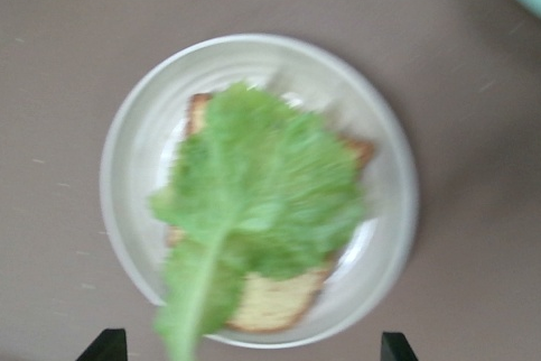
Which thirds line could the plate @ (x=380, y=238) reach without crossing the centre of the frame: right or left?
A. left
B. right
B
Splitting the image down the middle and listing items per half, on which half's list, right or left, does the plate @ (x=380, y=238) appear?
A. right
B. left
A
